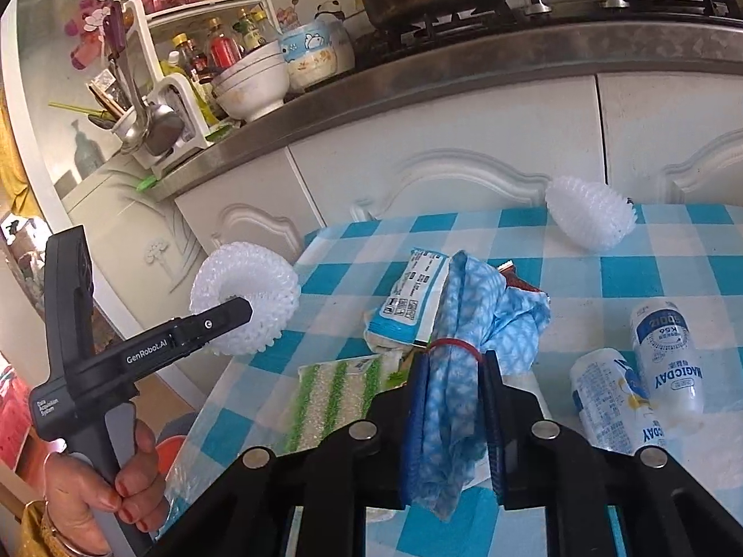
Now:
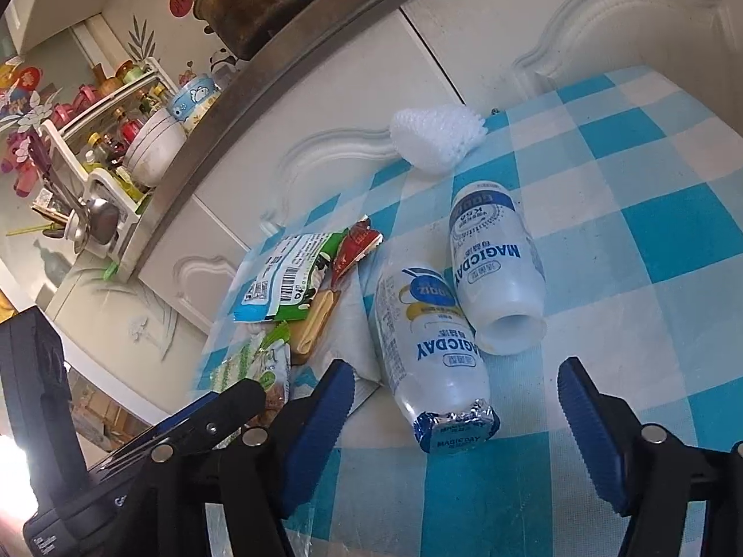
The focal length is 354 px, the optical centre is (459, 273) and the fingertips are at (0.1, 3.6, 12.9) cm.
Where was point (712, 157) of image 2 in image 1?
out of view
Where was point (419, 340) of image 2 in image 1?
[643, 427]
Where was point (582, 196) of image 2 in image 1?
[713, 325]
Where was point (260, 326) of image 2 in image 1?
[397, 345]
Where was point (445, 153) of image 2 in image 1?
[607, 238]
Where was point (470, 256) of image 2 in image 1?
[674, 369]
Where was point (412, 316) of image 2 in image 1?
[634, 405]
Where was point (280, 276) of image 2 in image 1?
[433, 301]
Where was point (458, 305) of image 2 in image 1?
[649, 398]
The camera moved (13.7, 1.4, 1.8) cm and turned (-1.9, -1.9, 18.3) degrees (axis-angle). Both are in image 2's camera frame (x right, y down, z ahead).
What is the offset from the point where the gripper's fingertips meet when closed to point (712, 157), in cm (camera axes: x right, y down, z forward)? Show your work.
In image 1: out of view, so can't triangulate
Estimated depth ~ 16.7 cm
Right of the camera ~ 15.5 cm
Down from the camera ~ -7.1 cm
Offset = (right, down, depth) - fingertips = (15.5, -7.1, 16.7) - (0.1, 3.6, 12.9) = (15.4, -10.7, 3.8) cm
If I closed now, would that point be between the fingertips? no
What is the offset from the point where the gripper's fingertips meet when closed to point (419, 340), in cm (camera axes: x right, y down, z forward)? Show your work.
In image 1: (643, 427)
Lens distortion: too large to triangulate
Estimated depth ~ 13.7 cm
Right of the camera = (x - centre x) * depth / focal length = (419 - 459) * 13.7 / 354 = -1.5 cm
Down from the camera = (y - centre y) * depth / focal length = (340 - 273) * 13.7 / 354 = 2.6 cm
Offset = (right, down, depth) - fingertips = (-1.5, 2.6, 13.7) - (0.1, 3.6, 12.9) = (-1.6, -1.0, 0.8) cm
If I closed now, would that point be between the fingertips? maybe
